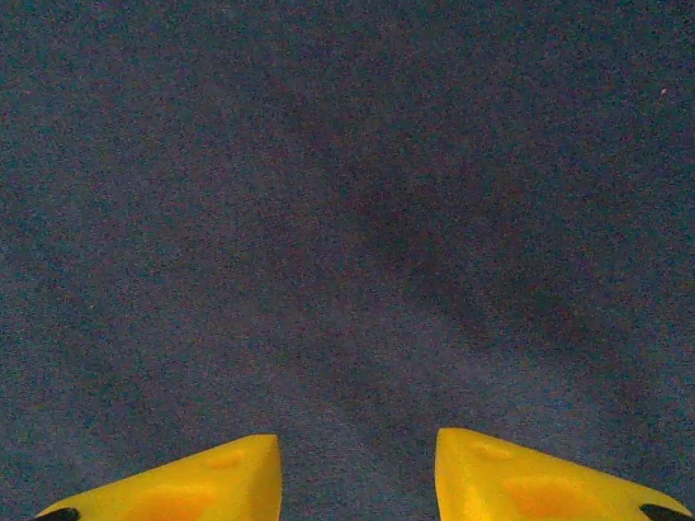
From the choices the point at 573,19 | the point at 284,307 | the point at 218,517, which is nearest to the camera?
the point at 218,517

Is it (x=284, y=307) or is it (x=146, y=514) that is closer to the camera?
(x=146, y=514)

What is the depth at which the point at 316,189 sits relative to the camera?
0.118m

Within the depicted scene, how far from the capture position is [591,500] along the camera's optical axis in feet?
0.210

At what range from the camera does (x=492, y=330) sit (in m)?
0.116

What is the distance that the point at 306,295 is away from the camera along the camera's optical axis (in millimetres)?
123

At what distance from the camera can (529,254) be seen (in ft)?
0.366

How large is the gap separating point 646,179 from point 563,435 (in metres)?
0.062

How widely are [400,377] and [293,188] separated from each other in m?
0.053

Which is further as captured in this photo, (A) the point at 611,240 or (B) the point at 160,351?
(B) the point at 160,351

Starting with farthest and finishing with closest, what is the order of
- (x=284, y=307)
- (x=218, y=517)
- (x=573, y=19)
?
(x=284, y=307) > (x=573, y=19) > (x=218, y=517)

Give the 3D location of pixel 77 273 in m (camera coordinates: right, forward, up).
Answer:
(-0.073, 0.133, -0.003)

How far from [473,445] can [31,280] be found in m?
0.124

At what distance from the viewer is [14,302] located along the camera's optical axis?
0.139m

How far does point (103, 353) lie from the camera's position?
0.447ft

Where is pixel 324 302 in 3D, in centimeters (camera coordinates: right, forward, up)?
(-0.6, 12.3, -1.0)

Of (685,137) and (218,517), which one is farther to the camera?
(685,137)

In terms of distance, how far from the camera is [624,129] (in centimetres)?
10.3

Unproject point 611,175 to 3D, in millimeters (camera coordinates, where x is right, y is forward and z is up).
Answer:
(57, 105, 18)

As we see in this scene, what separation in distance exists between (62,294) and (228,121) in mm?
68

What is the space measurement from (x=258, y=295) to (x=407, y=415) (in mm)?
49

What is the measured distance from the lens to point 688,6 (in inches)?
3.81

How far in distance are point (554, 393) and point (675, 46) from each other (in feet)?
0.259
